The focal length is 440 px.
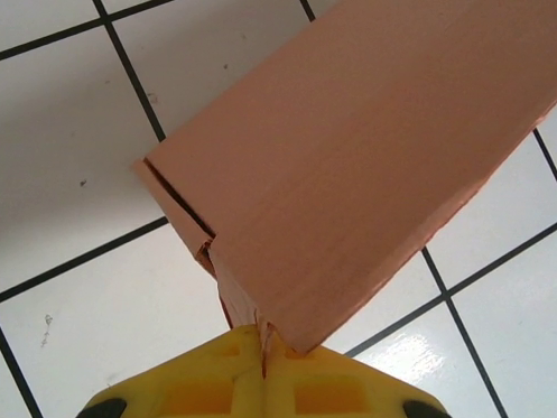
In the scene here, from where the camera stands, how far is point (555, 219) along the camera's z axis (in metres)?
0.27

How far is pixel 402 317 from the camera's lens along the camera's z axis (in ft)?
0.77

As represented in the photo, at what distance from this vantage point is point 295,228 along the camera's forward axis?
0.10 meters

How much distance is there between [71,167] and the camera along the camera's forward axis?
197 millimetres

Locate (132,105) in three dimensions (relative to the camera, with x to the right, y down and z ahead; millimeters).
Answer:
(-70, -49, 206)

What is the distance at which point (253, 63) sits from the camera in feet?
0.73

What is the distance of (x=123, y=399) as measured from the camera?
64mm

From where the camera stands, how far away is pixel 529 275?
10.14 inches

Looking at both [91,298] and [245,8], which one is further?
[245,8]

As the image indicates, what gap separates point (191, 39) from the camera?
0.22 meters

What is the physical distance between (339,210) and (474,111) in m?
0.04

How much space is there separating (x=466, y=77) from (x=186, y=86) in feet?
0.48

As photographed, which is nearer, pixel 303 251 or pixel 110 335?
pixel 303 251

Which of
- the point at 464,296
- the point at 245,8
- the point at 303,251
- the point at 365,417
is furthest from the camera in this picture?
the point at 464,296

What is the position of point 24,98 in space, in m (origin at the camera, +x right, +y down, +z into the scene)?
(-0.116, -0.051, 0.194)

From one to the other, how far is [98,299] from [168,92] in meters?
0.10

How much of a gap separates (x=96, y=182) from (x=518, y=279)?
0.23 metres

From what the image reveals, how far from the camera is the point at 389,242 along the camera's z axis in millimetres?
81

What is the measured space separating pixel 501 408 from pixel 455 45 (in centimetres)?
21.3

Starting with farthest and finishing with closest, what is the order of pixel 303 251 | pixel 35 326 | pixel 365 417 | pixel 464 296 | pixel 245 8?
pixel 464 296 → pixel 245 8 → pixel 35 326 → pixel 303 251 → pixel 365 417

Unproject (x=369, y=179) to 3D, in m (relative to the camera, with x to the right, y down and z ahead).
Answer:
(0.019, -0.006, 0.095)
